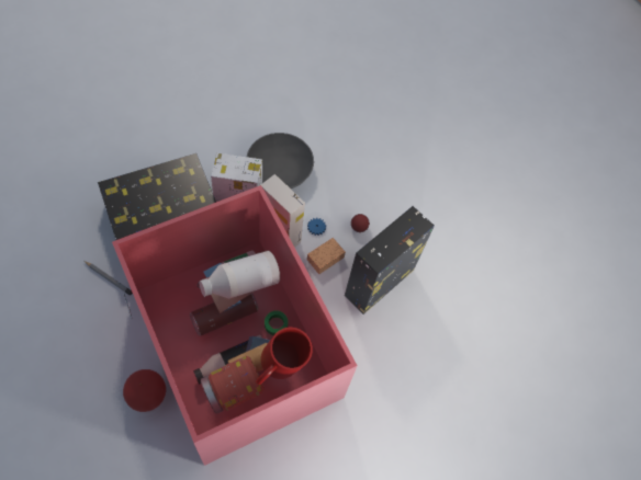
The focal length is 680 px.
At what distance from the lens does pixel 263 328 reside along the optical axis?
142.2cm

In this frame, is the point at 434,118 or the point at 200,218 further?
the point at 434,118

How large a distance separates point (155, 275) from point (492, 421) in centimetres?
74.9

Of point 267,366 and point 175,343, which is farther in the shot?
point 175,343

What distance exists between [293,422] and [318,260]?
346mm

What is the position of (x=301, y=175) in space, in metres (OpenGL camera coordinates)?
(-0.045, 0.150, -1.591)

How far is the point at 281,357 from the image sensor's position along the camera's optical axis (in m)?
1.230

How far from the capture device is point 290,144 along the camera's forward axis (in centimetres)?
161.8

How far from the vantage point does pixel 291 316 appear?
143.9 centimetres

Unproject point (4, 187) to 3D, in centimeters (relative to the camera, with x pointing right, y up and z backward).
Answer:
(-71.2, 11.8, -153.2)

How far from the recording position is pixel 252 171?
4.642ft

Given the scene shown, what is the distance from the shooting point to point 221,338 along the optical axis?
1405 millimetres

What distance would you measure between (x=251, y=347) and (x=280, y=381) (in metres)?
0.119

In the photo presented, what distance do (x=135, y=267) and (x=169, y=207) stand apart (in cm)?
15.9

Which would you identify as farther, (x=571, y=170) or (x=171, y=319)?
(x=571, y=170)

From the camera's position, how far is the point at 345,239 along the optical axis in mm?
1536

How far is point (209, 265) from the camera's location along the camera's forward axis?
4.850 ft
